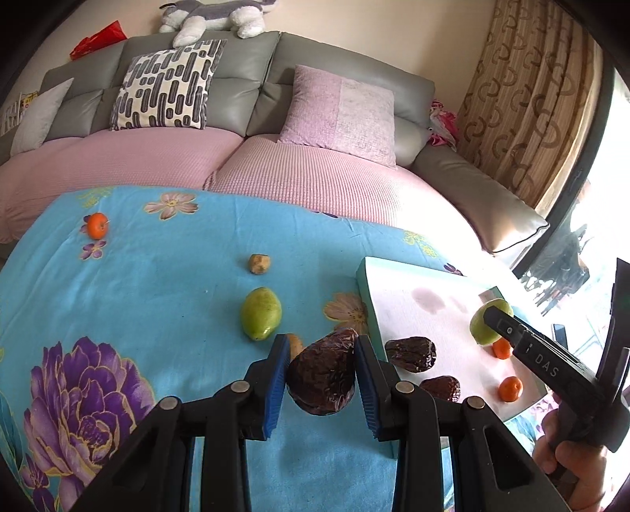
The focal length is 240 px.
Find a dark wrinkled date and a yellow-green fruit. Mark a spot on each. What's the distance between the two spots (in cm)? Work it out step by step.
Dark wrinkled date: at (412, 354), depth: about 21.4 cm
Yellow-green fruit: at (261, 310), depth: about 20.4 cm
Gap across the image: about 14.8 cm
Depth gap = 21.4 - 20.4 = 1.0 cm
Distance = sqrt(gap across the image^2 + depth gap^2) = sqrt(14.8^2 + 1.0^2) = 14.8 cm
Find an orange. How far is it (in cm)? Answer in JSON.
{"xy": [510, 390], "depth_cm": 21.0}
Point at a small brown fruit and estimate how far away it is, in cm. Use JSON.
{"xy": [259, 264], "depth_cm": 25.9}
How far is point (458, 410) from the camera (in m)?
0.07
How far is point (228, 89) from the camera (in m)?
0.66
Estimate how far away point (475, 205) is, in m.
0.65
